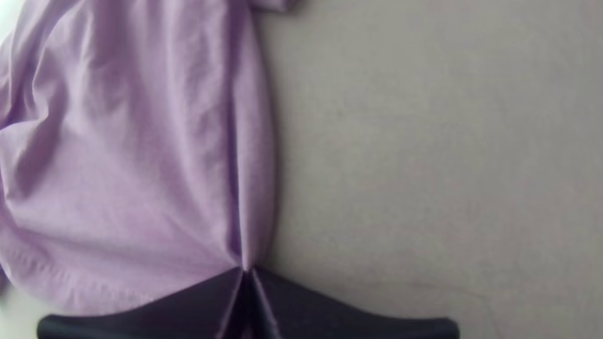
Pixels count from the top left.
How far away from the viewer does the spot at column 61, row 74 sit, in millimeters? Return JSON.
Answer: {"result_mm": 128}
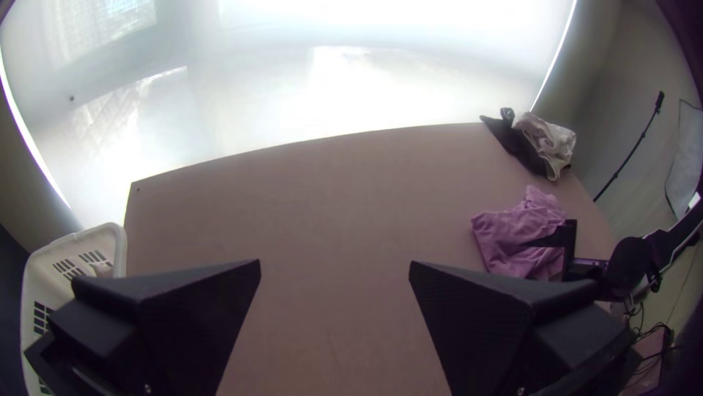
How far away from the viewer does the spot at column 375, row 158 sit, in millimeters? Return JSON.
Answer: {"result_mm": 474}
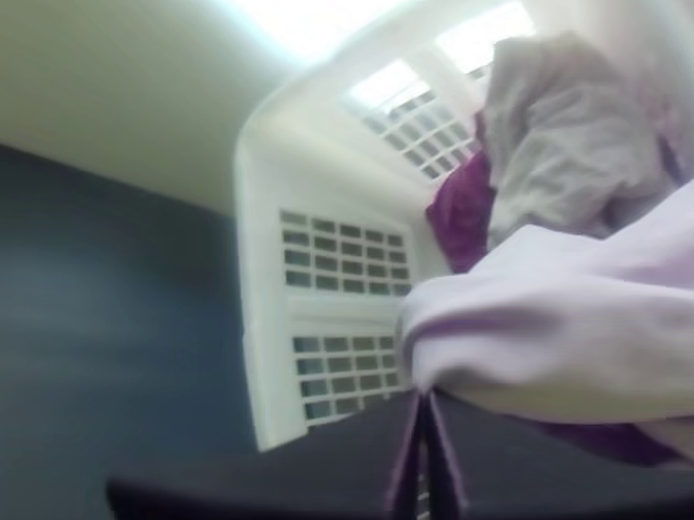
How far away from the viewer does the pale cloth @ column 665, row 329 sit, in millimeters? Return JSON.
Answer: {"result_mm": 99}
